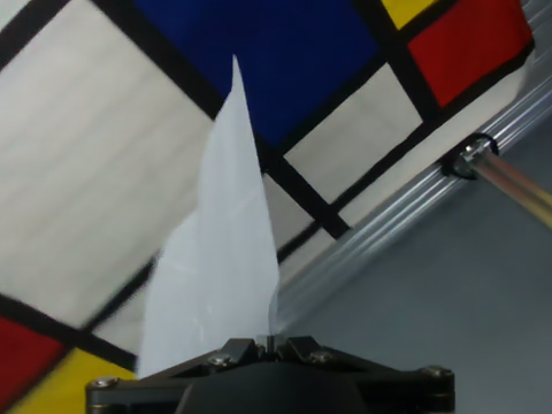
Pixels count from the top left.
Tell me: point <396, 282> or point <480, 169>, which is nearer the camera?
Point <480, 169> is in front.
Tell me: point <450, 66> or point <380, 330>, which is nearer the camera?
Point <450, 66> is in front.
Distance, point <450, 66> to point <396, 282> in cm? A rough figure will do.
Best guess: 37cm.
